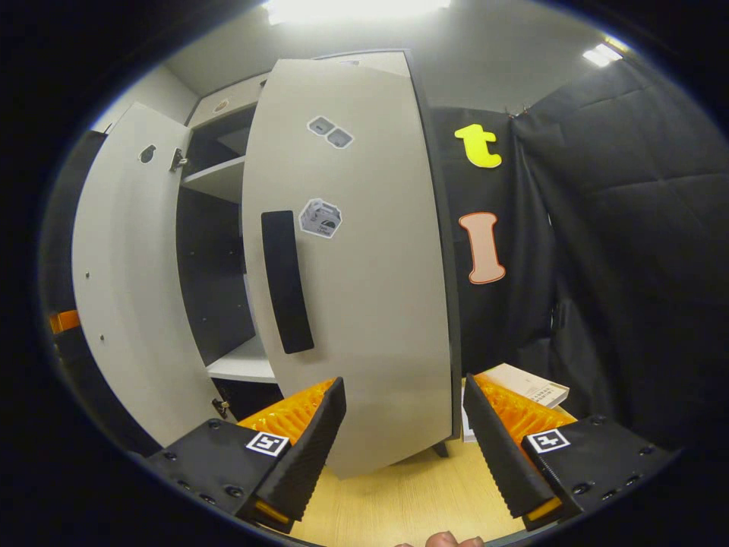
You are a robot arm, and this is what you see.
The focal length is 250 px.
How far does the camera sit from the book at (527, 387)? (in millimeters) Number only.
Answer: 454
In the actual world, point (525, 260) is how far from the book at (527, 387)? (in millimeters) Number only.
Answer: 613
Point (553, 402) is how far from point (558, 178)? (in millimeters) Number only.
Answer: 894
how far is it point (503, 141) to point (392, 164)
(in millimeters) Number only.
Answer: 988
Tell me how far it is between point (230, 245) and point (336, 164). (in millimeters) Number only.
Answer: 466
